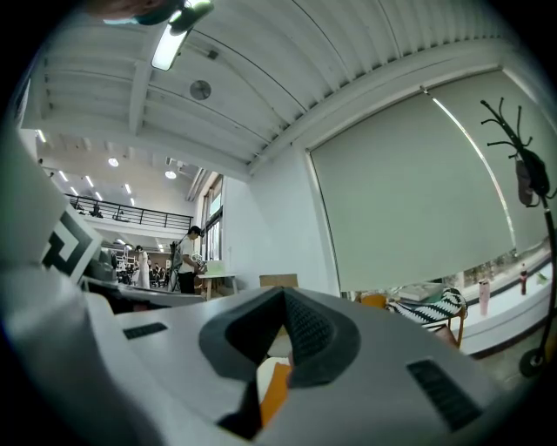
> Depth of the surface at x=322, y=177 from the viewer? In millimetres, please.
1508 mm
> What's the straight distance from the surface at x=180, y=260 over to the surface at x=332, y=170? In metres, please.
2.528 m
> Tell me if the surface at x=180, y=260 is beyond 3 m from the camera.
nope
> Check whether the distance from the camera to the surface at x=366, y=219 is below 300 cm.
yep
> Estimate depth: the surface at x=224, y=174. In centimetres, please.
204.7 cm
